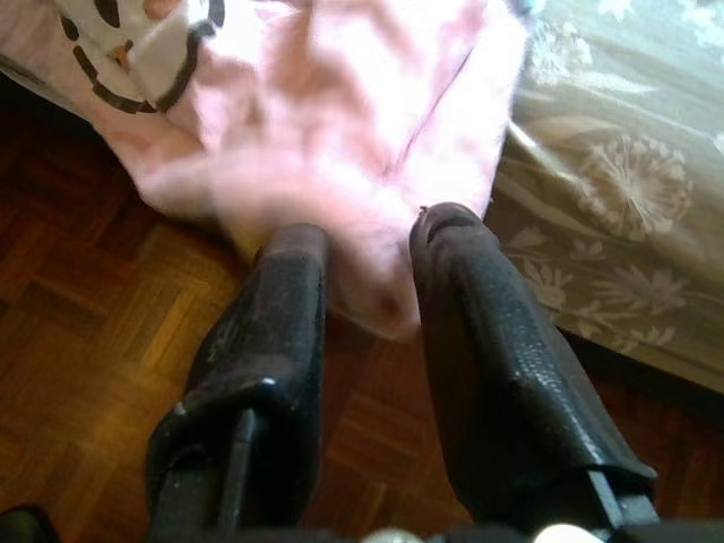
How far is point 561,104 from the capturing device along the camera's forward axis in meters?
0.356

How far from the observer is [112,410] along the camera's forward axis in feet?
2.167

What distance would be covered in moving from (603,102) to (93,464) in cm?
76.3

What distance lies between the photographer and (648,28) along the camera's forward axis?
0.380 metres

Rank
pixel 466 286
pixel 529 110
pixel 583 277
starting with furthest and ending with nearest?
pixel 583 277
pixel 529 110
pixel 466 286

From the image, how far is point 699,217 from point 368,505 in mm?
579

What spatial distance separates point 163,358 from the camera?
0.686m

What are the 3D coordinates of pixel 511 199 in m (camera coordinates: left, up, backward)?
(-0.136, 0.060, -0.396)

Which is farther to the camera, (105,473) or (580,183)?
(105,473)

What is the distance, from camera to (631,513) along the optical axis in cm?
6.1

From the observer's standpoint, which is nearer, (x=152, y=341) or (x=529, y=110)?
(x=529, y=110)

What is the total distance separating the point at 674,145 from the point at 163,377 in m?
0.689

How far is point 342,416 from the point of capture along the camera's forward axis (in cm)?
70.4

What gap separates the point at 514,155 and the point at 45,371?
0.701m

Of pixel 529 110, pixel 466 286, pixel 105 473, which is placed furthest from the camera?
pixel 105 473

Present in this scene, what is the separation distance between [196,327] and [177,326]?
29 millimetres

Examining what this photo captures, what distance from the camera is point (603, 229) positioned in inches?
15.30

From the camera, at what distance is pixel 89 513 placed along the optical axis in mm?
630

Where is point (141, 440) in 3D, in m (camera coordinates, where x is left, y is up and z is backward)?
(0.314, -0.253, -0.657)

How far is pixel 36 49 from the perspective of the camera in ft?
1.063

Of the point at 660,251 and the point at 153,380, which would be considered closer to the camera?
the point at 660,251

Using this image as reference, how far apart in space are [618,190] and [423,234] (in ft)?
1.130

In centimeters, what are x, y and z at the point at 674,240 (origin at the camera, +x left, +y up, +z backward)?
(-27.1, 2.3, -37.9)
